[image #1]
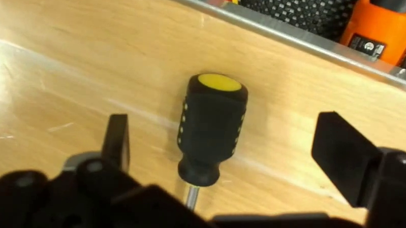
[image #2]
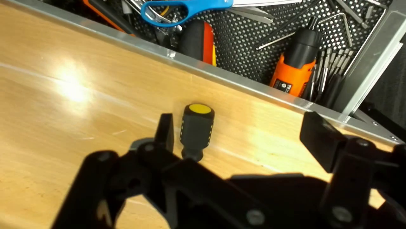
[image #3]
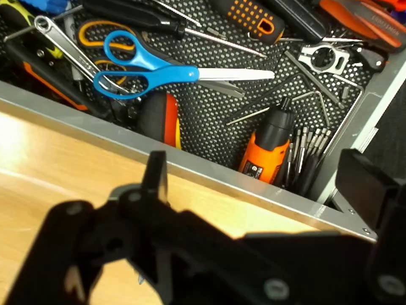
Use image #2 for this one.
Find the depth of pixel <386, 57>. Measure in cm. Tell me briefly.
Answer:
The photo places pixel <386, 57> at a depth of 28.4 cm.
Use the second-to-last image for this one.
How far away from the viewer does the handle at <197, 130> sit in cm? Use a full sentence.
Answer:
Seen from the camera, the handle at <197, 130> lies at a depth of 23.5 cm.
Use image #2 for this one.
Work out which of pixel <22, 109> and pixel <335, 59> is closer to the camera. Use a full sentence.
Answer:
Measured from the camera, the closer of pixel <22, 109> and pixel <335, 59> is pixel <22, 109>.
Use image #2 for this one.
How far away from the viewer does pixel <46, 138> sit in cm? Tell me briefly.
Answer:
The depth of pixel <46, 138> is 29.1 cm.
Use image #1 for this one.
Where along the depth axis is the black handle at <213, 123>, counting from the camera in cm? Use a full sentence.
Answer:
The camera depth at the black handle at <213, 123> is 19.2 cm.
